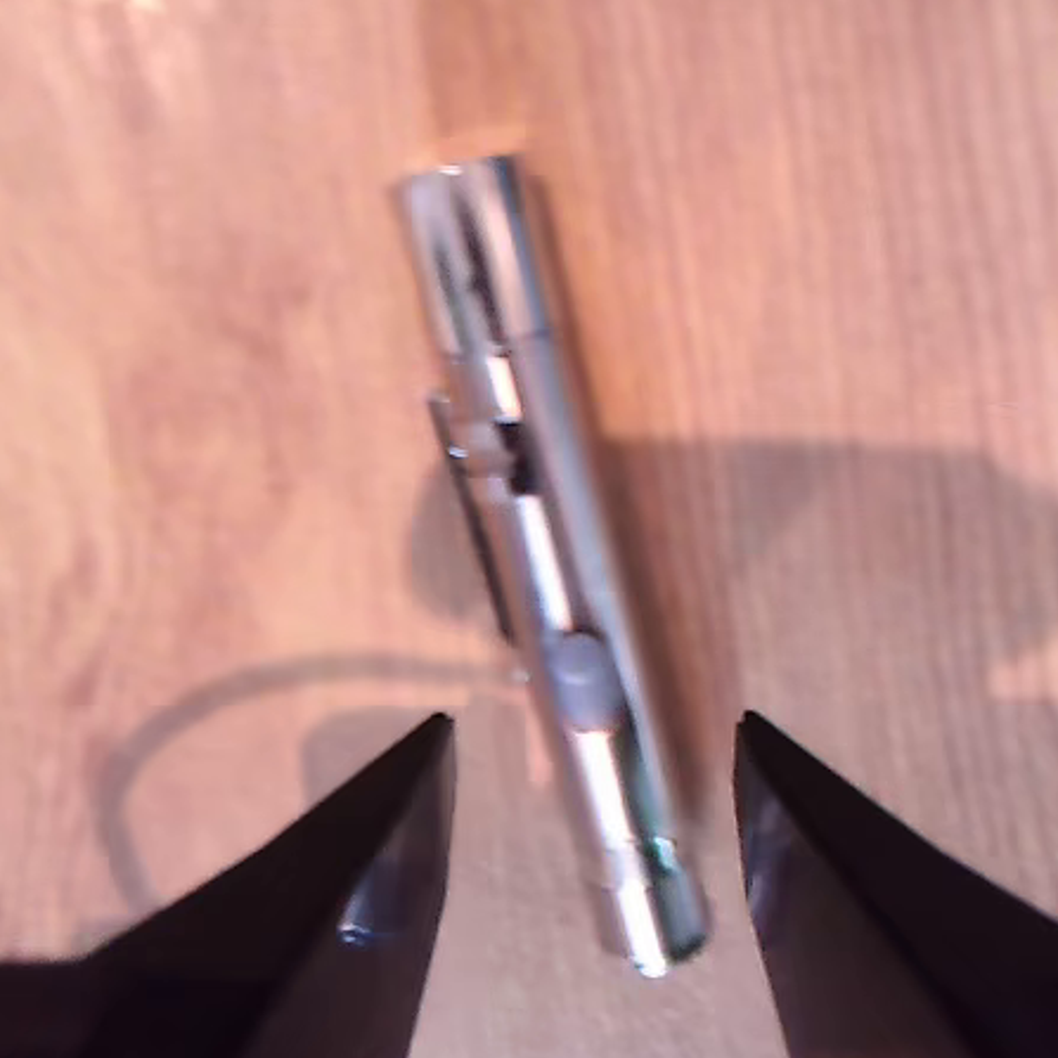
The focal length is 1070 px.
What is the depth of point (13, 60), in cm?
12.7
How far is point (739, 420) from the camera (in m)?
0.15
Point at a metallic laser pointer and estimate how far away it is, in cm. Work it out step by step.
Position in the image: (507, 420)
Opposite edges: (444, 169), (652, 976)
Size in pixels = sqrt((652 - 444)^2 + (976 - 169)^2) = 833 px
Actual size: about 10.7 cm
Distance = focal length * actual size / size in pixels = 1070 * 10.7 / 833 = 13.7 cm
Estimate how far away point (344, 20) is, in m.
0.13
